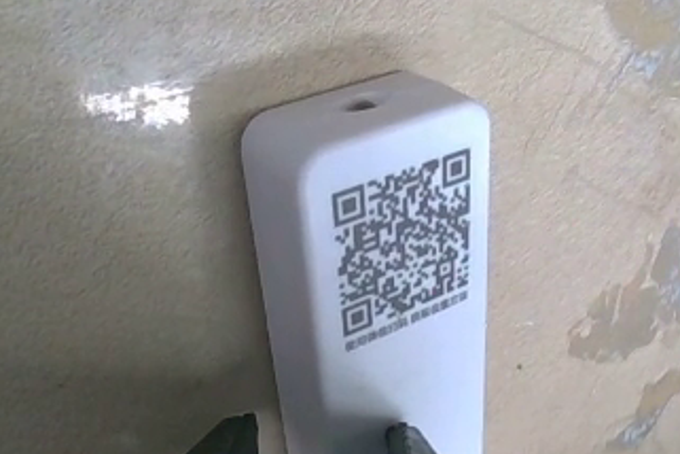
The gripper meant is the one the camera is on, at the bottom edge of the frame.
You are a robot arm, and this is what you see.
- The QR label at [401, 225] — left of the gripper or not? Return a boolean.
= false
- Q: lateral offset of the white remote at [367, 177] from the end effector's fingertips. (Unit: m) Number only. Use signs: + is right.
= 0.009
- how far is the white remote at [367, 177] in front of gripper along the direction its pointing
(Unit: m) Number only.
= 0.010
